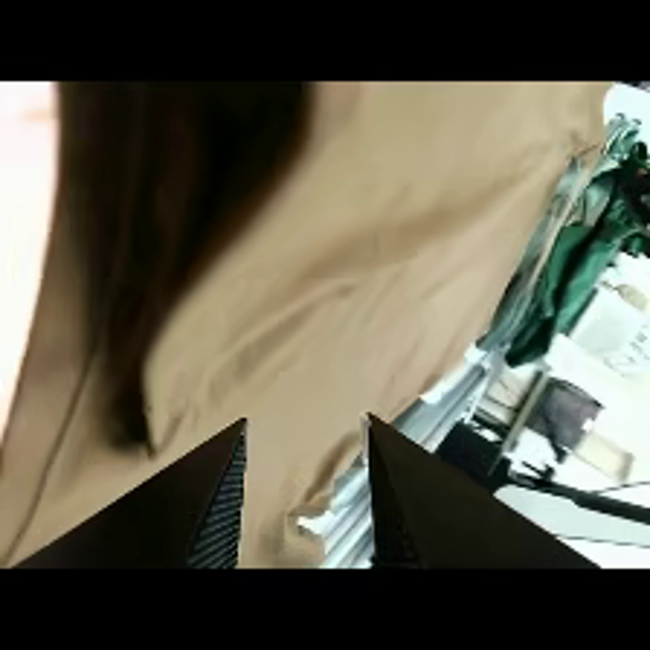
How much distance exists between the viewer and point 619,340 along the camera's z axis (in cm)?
226.4

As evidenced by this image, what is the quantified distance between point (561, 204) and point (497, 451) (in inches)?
12.87

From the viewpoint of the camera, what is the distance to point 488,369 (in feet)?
3.436

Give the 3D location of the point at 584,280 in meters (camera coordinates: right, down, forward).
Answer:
(0.397, -0.079, 0.982)

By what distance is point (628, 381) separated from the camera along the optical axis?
7.239ft

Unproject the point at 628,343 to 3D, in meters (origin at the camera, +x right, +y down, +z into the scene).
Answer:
(1.054, 0.025, 2.256)

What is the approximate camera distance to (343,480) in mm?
617

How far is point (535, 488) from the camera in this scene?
2.877ft

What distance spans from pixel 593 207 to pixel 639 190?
6.4 cm

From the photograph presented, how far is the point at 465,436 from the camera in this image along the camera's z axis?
2.924 feet

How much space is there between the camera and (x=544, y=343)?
1.059 meters

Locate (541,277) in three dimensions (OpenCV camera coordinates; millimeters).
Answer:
(338, -84, 988)

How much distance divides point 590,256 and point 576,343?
1.414 m

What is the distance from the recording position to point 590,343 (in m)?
2.268

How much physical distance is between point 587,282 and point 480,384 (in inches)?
8.26

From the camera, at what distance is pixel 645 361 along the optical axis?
2.227 metres
